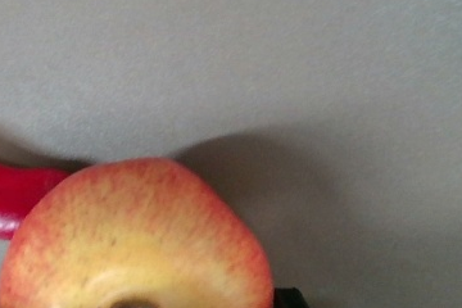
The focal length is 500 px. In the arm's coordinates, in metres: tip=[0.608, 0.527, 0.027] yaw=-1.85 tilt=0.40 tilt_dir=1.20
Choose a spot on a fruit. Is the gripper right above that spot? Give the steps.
Fruit: at (133, 258)
Spot straight below the gripper: (128, 299)
Error right in the picture ≈ 0.022 m
Error up in the picture ≈ 0.031 m
Picture right, in the arm's axes = (cos(yaw), sin(yaw)) = (cos(-1.85), sin(-1.85)) = (-0.276, -0.961)
Picture up, in the arm's axes = (-sin(yaw), cos(yaw)) = (0.961, -0.276)
Move = error right × picture right + error up × picture up = 0.022 × (-0.276, -0.961) + 0.031 × (0.961, -0.276) = (0.024, -0.030) m
New position = tip + move = (0.608, 0.527) + (0.024, -0.030) = (0.632, 0.497) m
Length of the move = √(0.024² + (-0.030)²) = 0.038 m
Lined up (within 0.02 m)? 0.038 ≥ 0.02, so no
